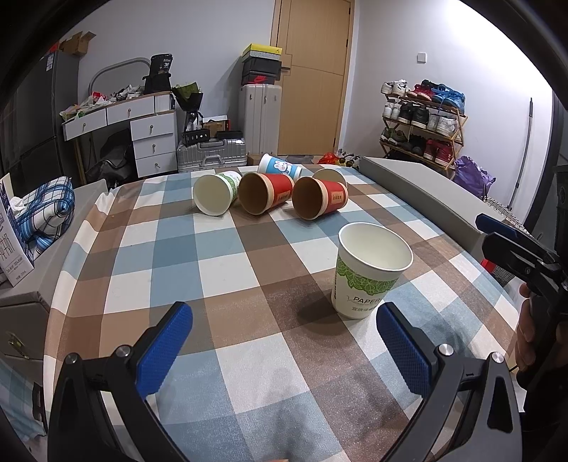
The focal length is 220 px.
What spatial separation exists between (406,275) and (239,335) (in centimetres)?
22.9

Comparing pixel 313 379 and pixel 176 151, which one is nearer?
pixel 313 379

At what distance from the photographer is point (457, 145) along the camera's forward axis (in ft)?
3.271

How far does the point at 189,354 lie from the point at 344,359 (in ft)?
0.453

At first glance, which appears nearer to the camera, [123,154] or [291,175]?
[291,175]

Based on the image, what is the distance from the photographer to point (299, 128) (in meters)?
2.034

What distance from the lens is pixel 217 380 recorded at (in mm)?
146

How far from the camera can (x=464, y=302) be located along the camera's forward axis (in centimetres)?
22.8

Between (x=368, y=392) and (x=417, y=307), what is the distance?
0.130 m

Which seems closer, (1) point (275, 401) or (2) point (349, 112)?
(1) point (275, 401)

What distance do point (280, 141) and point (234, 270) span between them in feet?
6.855

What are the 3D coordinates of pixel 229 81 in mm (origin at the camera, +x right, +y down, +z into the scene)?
(-488, -1440, 1520)

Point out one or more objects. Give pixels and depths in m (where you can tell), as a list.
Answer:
- green leaf band (368, 285)
- checked tablecloth (231, 256): 0.271 m

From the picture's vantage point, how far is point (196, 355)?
0.161m

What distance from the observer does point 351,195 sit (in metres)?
0.465

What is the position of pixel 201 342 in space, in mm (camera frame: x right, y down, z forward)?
(-75, 90, 173)

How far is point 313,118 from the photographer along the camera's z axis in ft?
6.608

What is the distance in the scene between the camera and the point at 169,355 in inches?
3.01
